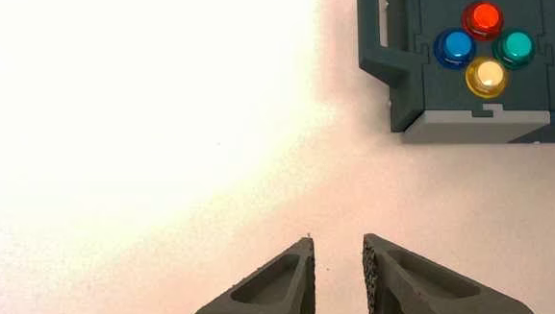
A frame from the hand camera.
the spot at pixel (531,212) or the spot at pixel (145,7) farther away: the spot at pixel (145,7)
Euclidean distance the spot at pixel (460,157) to the spot at pixel (145,7): 34.9 cm
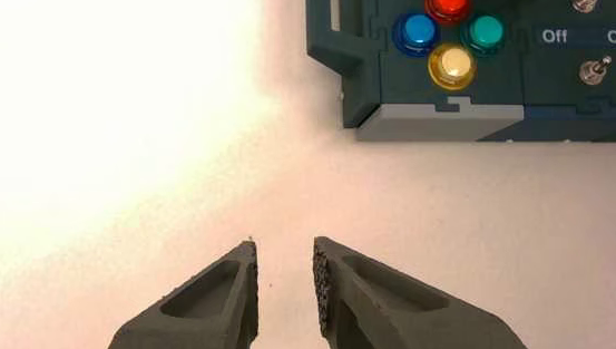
the spot at pixel (392,12) or the spot at pixel (379,166) farther away: the spot at pixel (379,166)
Euclidean distance the spot at pixel (44,280) to the spot at pixel (96,200): 7.6 cm
